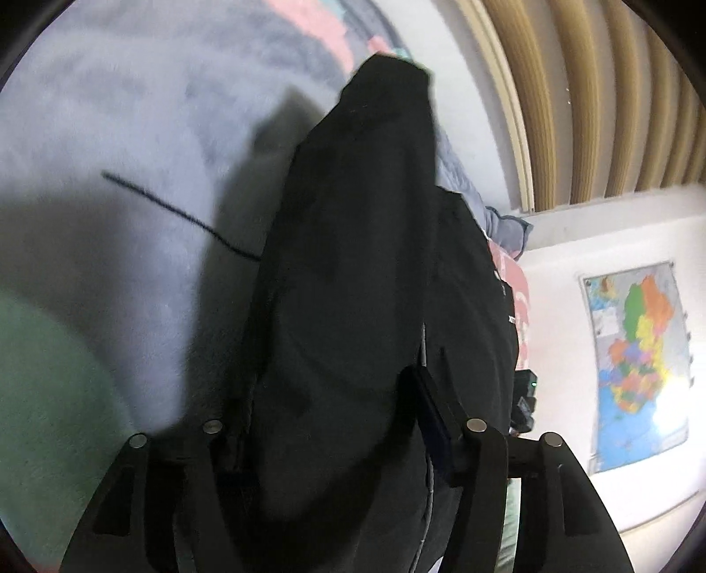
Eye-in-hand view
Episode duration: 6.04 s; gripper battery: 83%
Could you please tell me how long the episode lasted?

6.04 s

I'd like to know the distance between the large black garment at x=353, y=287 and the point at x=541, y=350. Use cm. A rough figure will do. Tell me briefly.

approx 121 centimeters

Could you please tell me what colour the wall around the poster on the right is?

White

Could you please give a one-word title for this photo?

Laundry

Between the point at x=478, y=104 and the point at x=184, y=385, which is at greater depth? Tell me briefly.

The point at x=478, y=104 is farther.

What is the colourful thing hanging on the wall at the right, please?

A map

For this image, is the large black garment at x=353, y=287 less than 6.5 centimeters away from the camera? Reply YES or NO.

NO

